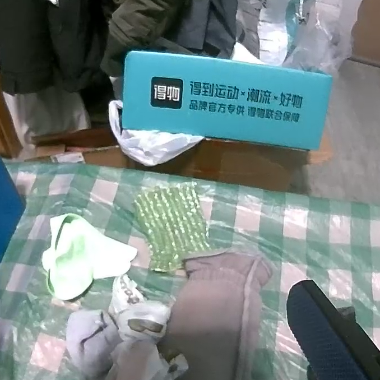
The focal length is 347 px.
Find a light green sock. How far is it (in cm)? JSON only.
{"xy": [74, 256], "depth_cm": 34.7}
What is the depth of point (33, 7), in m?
0.56
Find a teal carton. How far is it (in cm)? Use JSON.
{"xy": [226, 102], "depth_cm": 53.6}
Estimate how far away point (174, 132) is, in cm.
57.9
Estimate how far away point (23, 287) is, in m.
0.35
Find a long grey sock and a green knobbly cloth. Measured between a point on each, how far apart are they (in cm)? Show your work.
Long grey sock: at (214, 351), depth ≈ 27.8 cm
Green knobbly cloth: at (172, 234), depth ≈ 38.6 cm
Offset across the image ≈ 9.8 cm
Depth offset = 38.6 - 27.8 = 10.8 cm
Distance = √(offset across the image² + depth offset²) = √(9.8² + 10.8²) = 14.6 cm
